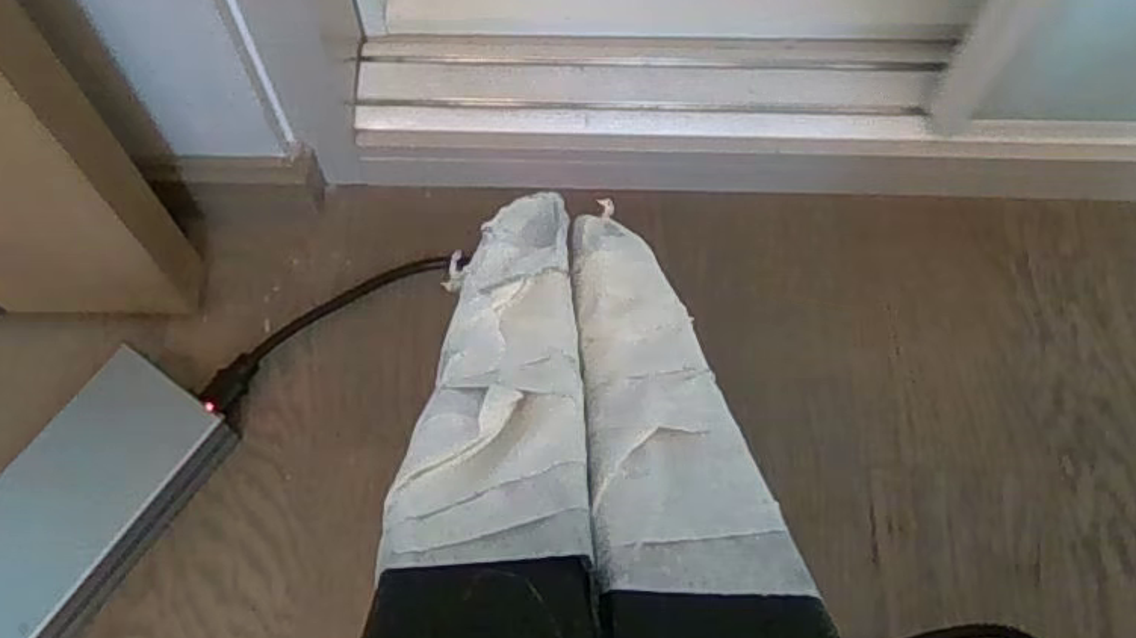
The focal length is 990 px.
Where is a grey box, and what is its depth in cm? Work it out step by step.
Location: (17, 576)
Edge pixels: (15, 460), (129, 566)
Size in the image = √((129 − 15)² + (566 − 460)²) = 156 px
Real size ≈ 11.0 cm
Depth = focal length × real size / size in the image = 990 × 11.0 / 156 = 69.8 cm
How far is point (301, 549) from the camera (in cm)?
69.8
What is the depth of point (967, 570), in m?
0.674
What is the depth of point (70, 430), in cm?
69.8
